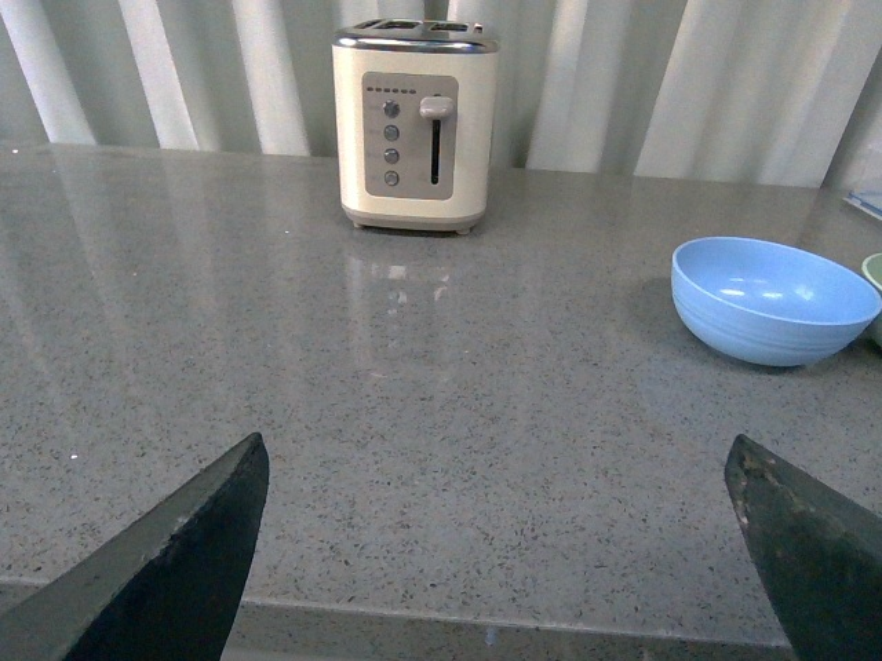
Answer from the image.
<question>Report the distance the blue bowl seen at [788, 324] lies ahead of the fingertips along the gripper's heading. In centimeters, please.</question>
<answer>about 21.4 cm</answer>
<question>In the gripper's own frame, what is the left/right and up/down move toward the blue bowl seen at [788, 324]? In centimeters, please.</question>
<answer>20.3 cm to the right; 8.9 cm down</answer>
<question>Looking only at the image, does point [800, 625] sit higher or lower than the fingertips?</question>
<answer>lower</answer>
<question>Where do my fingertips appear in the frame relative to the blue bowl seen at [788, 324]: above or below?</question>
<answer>below</answer>
